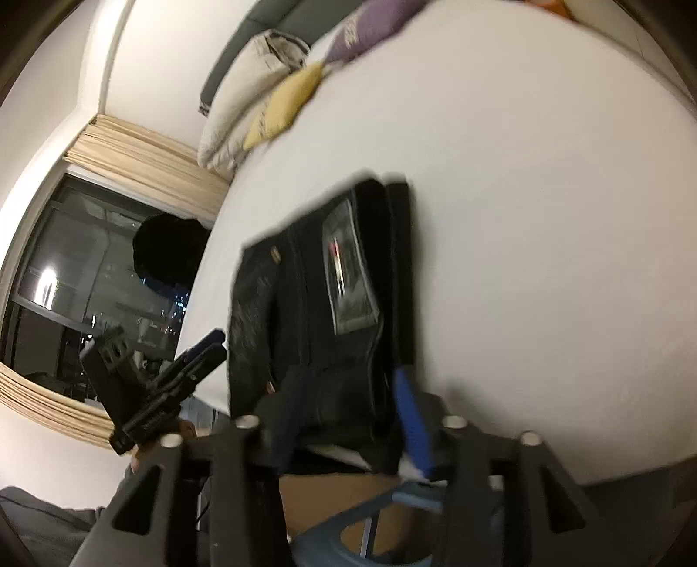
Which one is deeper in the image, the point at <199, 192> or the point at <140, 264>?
The point at <199, 192>.
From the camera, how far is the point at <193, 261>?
Approximately 1.93 m.
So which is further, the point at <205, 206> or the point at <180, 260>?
The point at <205, 206>.
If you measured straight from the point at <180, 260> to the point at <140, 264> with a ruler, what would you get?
Approximately 0.36 m.
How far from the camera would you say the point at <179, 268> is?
Approximately 1.88 m.
